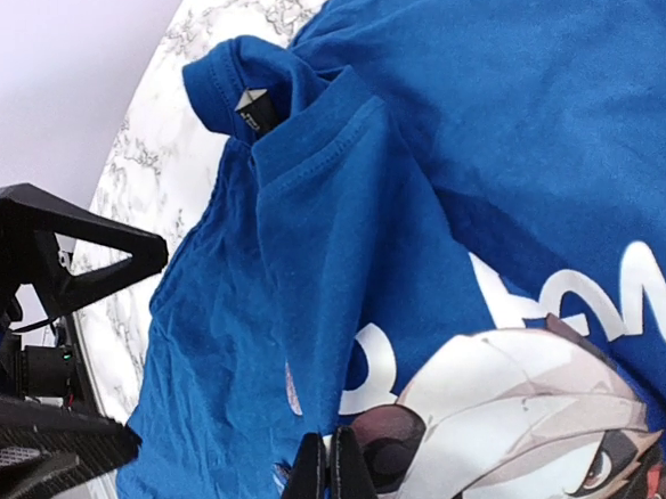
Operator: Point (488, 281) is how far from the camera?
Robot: Roughly 10.2 centimetres
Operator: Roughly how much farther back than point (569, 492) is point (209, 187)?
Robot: Roughly 17.5 centimetres
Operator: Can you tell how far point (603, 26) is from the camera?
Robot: Roughly 9.9 centimetres
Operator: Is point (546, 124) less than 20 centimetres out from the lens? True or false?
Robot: True
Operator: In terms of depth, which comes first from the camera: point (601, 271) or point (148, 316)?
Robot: Point (601, 271)
